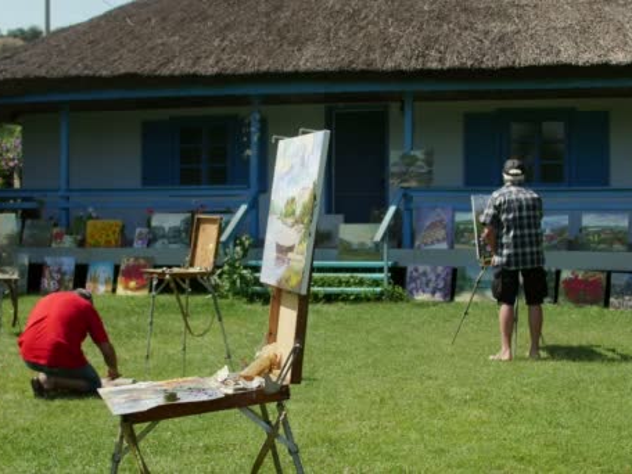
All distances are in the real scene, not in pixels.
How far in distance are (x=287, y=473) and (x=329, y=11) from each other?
1111 cm

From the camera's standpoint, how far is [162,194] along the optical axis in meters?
15.7

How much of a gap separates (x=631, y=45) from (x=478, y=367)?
22.3 feet

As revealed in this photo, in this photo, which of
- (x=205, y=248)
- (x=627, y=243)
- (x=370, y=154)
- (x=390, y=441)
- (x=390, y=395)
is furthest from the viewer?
(x=370, y=154)

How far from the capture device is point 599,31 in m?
13.8

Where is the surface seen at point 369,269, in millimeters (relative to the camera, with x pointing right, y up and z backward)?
(709, -433, -13611)

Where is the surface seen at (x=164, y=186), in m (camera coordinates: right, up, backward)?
(-2.33, 0.78, -15.70)

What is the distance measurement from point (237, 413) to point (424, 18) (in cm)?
933

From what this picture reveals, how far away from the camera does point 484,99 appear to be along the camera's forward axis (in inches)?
599

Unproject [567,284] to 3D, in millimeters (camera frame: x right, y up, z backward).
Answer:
(3147, -598, -12813)

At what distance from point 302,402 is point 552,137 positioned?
9.53m

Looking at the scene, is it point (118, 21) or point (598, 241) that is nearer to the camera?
point (598, 241)

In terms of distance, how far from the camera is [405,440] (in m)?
5.73

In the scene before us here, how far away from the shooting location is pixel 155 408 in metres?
4.00

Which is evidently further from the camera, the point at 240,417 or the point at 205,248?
the point at 205,248

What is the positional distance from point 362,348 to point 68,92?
7744mm

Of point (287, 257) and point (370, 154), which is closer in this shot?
point (287, 257)

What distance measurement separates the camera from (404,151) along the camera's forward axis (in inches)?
537

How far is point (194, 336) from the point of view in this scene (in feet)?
32.6

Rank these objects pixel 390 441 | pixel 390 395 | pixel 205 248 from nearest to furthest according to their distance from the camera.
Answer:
pixel 390 441 < pixel 390 395 < pixel 205 248

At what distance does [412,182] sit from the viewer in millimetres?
13605

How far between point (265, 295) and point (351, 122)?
13.1ft

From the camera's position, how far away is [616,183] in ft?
49.2
